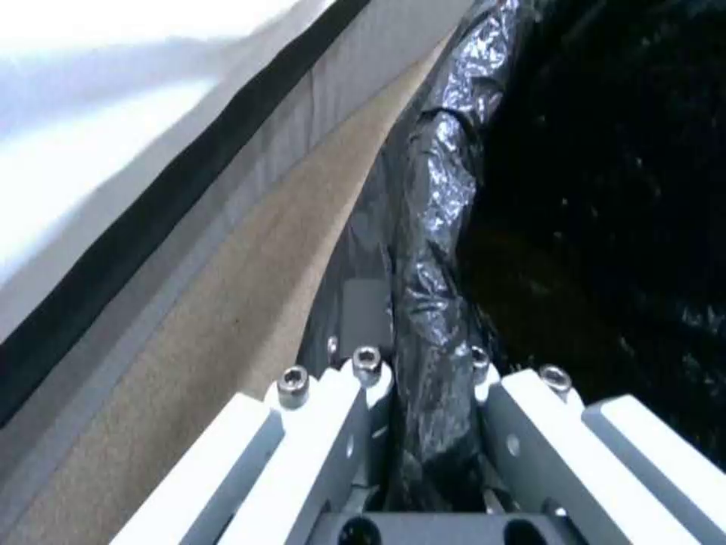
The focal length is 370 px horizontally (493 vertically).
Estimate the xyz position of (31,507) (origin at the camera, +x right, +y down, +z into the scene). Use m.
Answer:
(-0.369, 0.197, 0.409)

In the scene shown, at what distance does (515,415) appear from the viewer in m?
0.082

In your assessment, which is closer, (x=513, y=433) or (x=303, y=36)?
(x=513, y=433)

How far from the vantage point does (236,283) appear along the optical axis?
0.561 m

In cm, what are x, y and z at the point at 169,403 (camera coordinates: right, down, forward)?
(-24.7, 12.7, 47.1)

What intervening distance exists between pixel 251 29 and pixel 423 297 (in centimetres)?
24.6

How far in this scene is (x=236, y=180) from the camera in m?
0.560

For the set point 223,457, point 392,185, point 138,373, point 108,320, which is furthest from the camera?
point 138,373

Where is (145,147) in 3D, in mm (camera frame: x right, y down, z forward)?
(-136, -59, 231)

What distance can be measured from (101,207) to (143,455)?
0.310 meters

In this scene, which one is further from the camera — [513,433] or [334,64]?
[334,64]

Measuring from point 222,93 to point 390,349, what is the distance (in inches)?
9.91

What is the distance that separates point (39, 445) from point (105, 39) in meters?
0.391

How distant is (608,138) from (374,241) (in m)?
0.149

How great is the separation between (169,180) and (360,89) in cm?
49.7

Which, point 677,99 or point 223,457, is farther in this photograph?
point 677,99

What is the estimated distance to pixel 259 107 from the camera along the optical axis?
41.6cm

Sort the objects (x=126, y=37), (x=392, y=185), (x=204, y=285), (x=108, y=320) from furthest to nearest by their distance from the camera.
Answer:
(x=204, y=285)
(x=108, y=320)
(x=126, y=37)
(x=392, y=185)

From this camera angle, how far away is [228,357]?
50.5cm

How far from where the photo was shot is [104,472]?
0.429 meters

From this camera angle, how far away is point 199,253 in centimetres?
54.8

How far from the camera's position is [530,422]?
7.7cm

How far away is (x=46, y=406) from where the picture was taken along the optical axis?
397 millimetres
